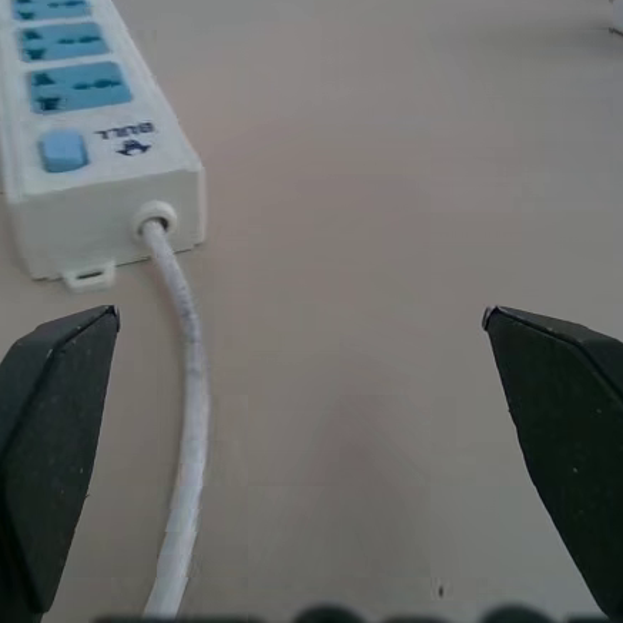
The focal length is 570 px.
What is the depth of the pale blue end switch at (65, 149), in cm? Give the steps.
Actual span ≈ 1.2 cm
Edge pixels: (42, 154), (84, 146)
Span in the image = √((84 − 42)² + (154 − 146)²) = 43 px
Distance from the camera = focal length × actual span ÷ span in the image = 570 × 1.2 ÷ 43 = 15.9 cm
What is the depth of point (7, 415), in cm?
6.4
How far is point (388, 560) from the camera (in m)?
0.117
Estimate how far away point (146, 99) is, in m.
0.190
